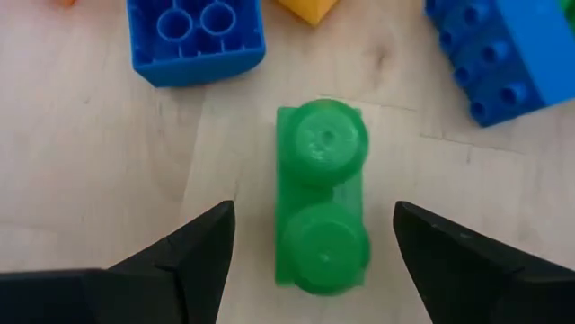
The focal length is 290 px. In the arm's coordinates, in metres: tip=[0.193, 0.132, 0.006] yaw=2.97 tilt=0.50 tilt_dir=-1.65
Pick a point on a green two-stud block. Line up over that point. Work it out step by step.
Green two-stud block: pixel (321, 209)
Going straight down, the gripper lands at: (317, 212)
Error right in the image ≈ 0.000 m
Error up in the image ≈ 0.001 m
Image right, in the arm's axes = (cos(yaw), sin(yaw)) = (cos(2.97), sin(2.97)) = (-0.985, 0.171)
Image up, in the arm's axes = (-sin(yaw), cos(yaw)) = (-0.171, -0.985)
Move = error right × image right + error up × image up = 0.000 × (-0.985, 0.171) + 0.001 × (-0.171, -0.985) = (0.000, -0.001) m
Target = tip + move = (0.193, 0.132) + (0.000, -0.001) = (0.193, 0.131) m
Length of the move = √(0.000² + (-0.001)²) = 0.001 m
Lined up already (within 0.02 m)? 0.001 < 0.02, so yes
